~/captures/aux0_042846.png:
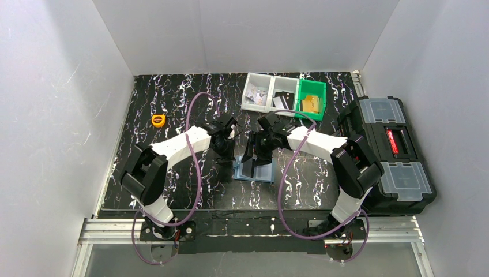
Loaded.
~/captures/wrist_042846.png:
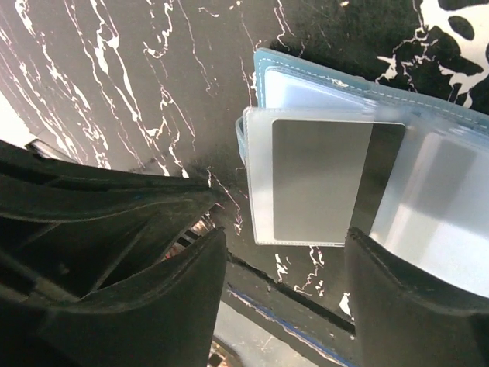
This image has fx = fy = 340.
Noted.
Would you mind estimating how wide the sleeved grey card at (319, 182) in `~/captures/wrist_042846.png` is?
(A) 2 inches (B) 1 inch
A
